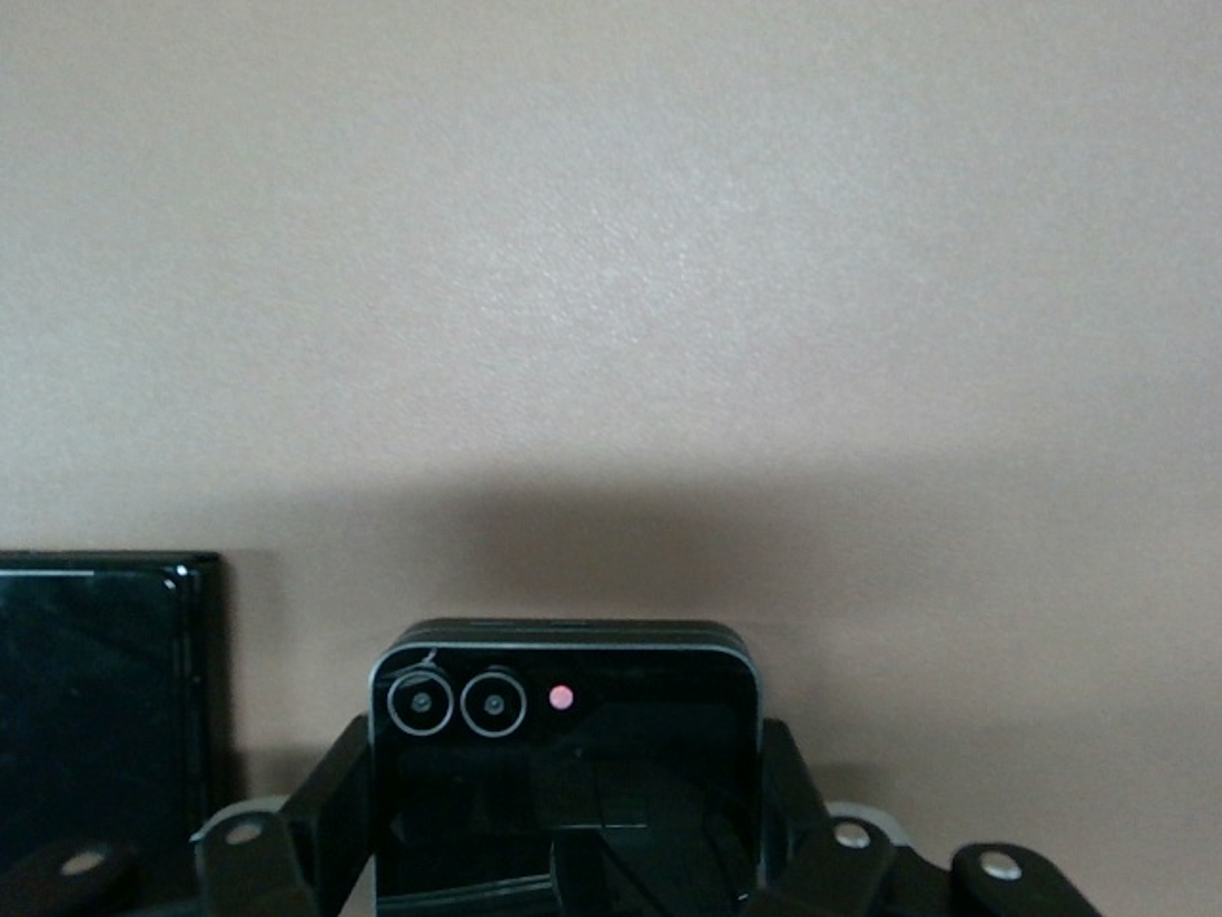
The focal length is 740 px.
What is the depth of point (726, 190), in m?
0.139
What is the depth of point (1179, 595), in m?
0.143
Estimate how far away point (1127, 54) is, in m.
0.135
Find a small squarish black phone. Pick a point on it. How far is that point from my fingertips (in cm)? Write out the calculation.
Where the fingertips would meet: pixel (570, 746), depth ≈ 16.4 cm
Small squarish black phone: pixel (566, 765), depth ≈ 13.2 cm
Ahead = object depth - fingertip depth = 13.2 - 16.4 = -3.2 cm
Right of the fingertips ≈ 0.1 cm
Down from the fingertips ≈ -0.9 cm
Total distance = √(ahead² + right² + down²) = √((-3.2)² + 0.1² + (-0.9)²) = 3.3 cm
